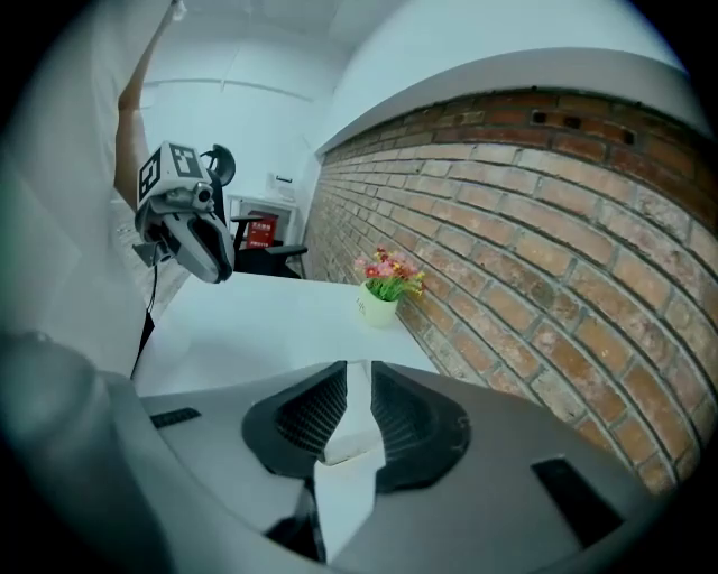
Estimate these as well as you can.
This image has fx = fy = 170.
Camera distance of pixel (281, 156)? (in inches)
Approx. 65.3 in
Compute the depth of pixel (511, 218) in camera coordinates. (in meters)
Approx. 0.256 m
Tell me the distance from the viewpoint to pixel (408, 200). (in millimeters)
Approx. 525 mm
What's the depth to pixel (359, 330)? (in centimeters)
Approx. 41.3 cm
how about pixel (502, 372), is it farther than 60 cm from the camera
No
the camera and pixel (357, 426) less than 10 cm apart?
No
